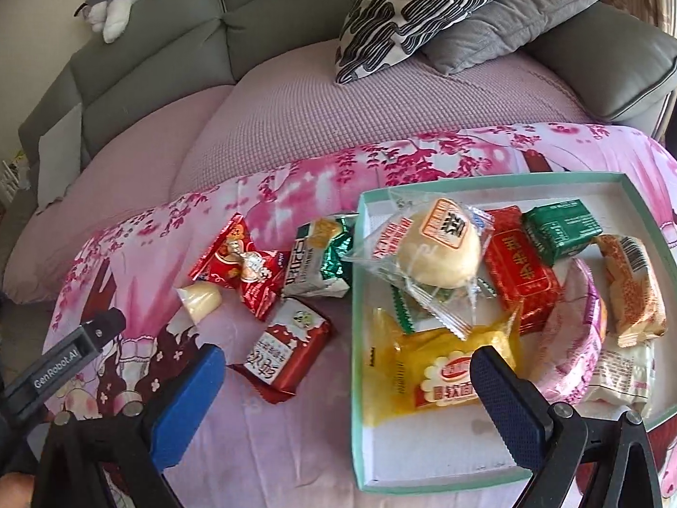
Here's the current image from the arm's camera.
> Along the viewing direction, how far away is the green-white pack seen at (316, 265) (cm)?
21.4 centimetres
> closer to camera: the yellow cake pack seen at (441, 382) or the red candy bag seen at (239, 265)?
the yellow cake pack
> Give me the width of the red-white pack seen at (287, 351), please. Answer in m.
0.043 metres
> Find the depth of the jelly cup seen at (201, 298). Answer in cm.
24.9 centimetres
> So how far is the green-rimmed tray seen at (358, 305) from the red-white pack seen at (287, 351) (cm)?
6.0 centimetres
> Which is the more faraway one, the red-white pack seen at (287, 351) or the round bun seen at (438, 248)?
the red-white pack
